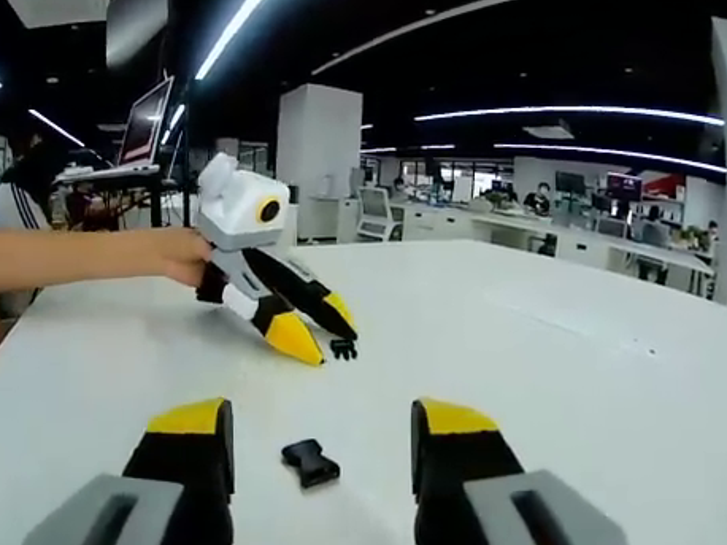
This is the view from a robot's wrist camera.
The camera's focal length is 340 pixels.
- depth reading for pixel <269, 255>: 32.0 centimeters.
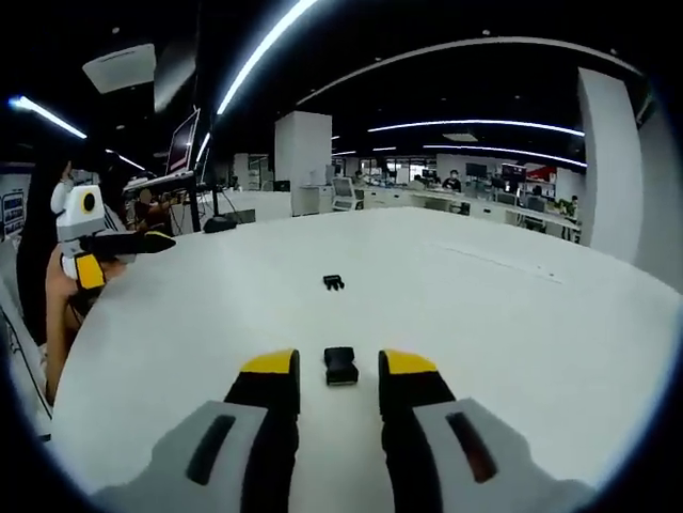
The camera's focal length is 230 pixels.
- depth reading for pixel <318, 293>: 26.0 centimeters.
